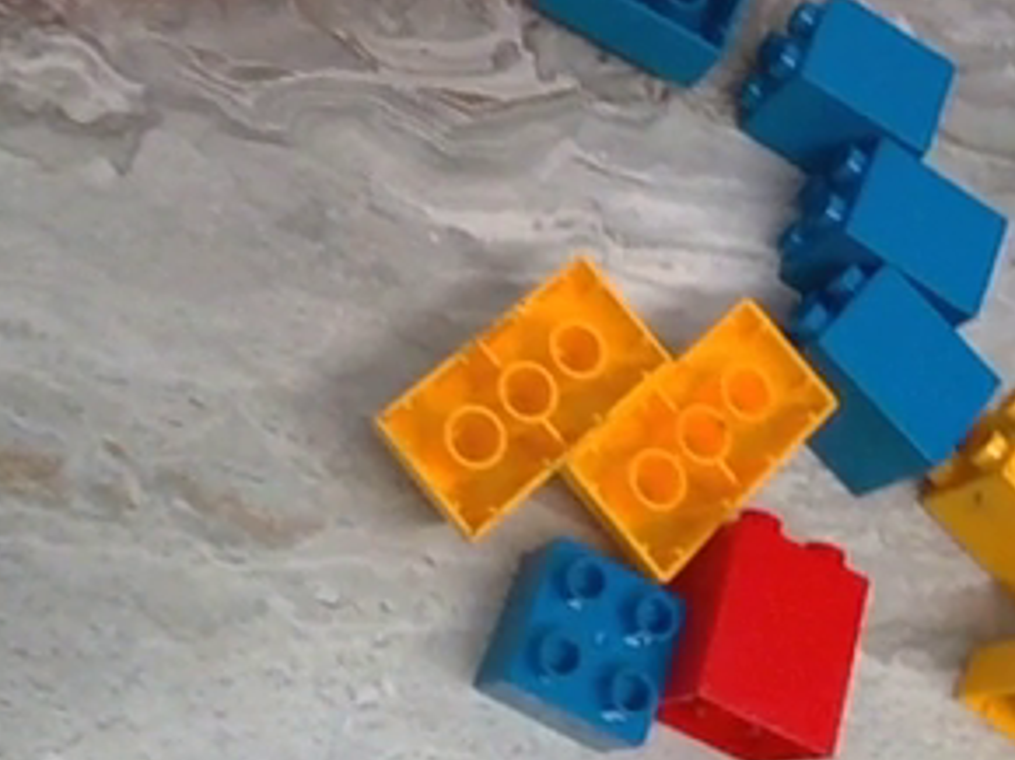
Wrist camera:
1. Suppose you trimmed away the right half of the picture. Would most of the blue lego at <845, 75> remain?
no
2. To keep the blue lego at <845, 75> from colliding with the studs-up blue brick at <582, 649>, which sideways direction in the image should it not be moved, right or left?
left
